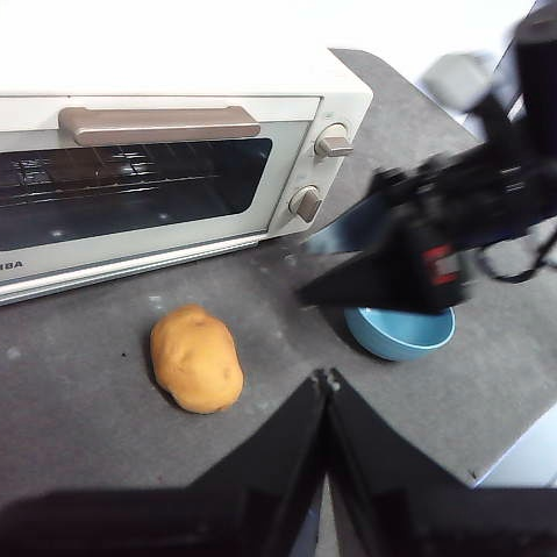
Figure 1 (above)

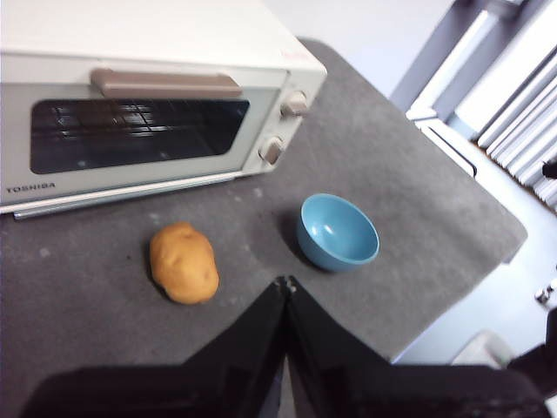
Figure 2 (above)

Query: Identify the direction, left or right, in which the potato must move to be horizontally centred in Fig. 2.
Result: right
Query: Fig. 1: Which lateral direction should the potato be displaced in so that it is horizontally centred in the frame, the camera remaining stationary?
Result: right
